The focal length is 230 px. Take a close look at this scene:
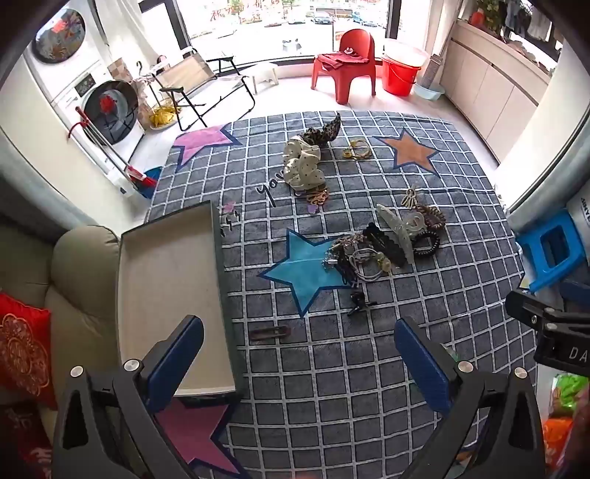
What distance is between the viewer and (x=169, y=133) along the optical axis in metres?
1.428

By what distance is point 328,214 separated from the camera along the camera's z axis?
1.184ft

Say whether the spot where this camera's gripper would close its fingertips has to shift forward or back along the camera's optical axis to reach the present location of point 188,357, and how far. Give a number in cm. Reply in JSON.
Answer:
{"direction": "back", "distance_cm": 4.3}

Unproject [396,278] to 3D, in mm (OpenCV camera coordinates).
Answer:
(146, 39, 312)

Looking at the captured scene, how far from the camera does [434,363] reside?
6.8 centimetres

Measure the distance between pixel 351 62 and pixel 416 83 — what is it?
702 mm

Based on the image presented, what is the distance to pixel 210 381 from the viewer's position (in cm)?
26.8

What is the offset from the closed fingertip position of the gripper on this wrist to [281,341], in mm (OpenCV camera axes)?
(-22, 86, 160)

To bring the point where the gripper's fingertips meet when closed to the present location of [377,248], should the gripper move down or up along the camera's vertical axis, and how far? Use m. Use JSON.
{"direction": "up", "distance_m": 0.039}

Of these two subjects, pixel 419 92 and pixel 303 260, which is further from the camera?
pixel 419 92

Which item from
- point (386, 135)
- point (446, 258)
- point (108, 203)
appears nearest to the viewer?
point (446, 258)

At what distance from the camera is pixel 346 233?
0.346m

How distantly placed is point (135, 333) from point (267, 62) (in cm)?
212.7

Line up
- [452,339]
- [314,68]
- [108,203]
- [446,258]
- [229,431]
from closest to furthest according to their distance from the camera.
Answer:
[229,431] < [452,339] < [446,258] < [108,203] < [314,68]

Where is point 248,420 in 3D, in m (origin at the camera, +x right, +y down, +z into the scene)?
(-0.068, 0.235, 0.246)

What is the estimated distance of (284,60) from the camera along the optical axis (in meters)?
1.443

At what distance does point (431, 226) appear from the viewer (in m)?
0.332

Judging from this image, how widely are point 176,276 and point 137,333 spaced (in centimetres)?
12.7

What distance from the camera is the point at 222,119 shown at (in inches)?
53.87

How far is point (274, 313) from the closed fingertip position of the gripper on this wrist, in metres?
0.186

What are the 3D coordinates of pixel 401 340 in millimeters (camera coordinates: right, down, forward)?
(50, 43, 96)

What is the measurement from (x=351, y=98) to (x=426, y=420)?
1.845m

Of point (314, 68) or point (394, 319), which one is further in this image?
point (314, 68)

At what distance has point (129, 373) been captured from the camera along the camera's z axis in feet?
0.188

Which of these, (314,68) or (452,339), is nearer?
(452,339)

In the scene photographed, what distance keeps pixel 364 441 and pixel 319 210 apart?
36.1cm

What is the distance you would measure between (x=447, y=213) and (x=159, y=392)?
1.483 feet
